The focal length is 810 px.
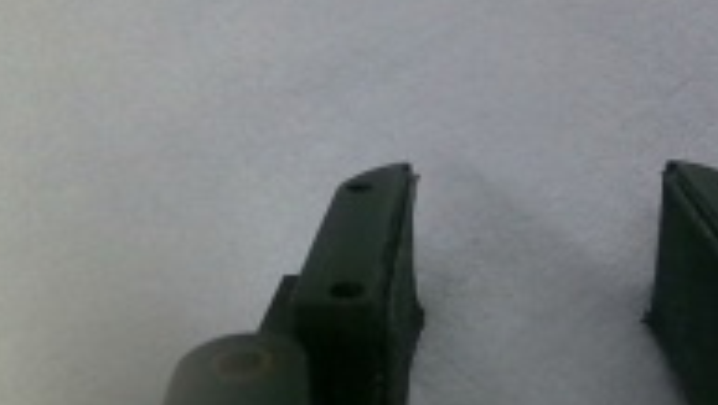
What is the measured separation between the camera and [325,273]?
0.079 metres

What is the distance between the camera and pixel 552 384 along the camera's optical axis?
102mm

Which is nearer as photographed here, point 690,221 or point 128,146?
point 690,221

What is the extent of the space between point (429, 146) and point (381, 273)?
0.064 m

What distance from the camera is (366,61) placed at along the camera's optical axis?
0.156m

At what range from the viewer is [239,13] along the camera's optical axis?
0.170 meters

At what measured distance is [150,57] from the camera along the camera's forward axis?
0.172m

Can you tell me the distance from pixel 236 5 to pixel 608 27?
77 millimetres

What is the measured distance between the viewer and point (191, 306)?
13.2cm

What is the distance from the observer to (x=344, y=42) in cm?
16.0

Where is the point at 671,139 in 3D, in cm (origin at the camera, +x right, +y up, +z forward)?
(5.0, 1.0, 12.5)

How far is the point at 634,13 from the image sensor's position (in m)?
0.140

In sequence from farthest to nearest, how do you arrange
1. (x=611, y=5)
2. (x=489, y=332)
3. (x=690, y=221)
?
(x=611, y=5), (x=489, y=332), (x=690, y=221)

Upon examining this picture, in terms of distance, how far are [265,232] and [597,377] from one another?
0.061 metres

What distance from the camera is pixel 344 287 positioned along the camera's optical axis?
77 mm

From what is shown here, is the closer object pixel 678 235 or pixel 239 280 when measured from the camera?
pixel 678 235

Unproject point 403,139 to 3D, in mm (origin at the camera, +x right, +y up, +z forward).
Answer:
(8, 11, 142)

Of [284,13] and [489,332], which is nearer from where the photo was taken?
[489,332]

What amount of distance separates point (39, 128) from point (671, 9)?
0.126 m

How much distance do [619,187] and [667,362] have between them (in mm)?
33

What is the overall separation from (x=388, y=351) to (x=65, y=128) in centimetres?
11.7

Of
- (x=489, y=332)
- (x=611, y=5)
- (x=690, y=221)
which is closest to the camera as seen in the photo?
(x=690, y=221)

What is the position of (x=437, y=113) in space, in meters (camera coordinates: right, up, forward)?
(0.014, 0.016, 0.143)
